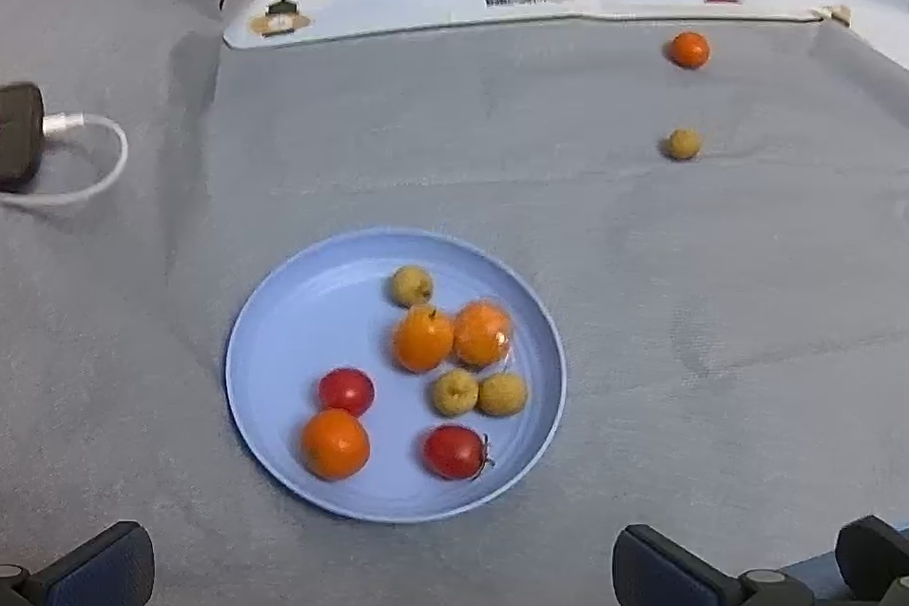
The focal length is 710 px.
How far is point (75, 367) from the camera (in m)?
0.316
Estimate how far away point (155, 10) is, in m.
0.453
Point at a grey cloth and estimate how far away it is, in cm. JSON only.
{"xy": [812, 326], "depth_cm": 46.1}
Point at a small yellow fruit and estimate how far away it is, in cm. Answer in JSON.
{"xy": [453, 395], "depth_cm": 40.5}
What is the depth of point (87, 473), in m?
0.299
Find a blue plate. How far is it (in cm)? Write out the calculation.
Location: (320, 313)
Edges: (225, 375), (565, 375)
Apparent size = 565 - 225 = 340 px
Real size: about 20.0 cm
Depth = focal length * real size / apparent size = 710 * 20.0 / 340 = 41.8 cm
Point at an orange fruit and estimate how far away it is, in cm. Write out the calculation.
Location: (337, 446)
Edges: (318, 414), (349, 476)
Apparent size = sqrt((349 - 318)^2 + (476 - 414)^2) = 69 px
Real size: about 3.7 cm
Depth = focal length * real size / apparent size = 710 * 3.7 / 69 = 38.1 cm
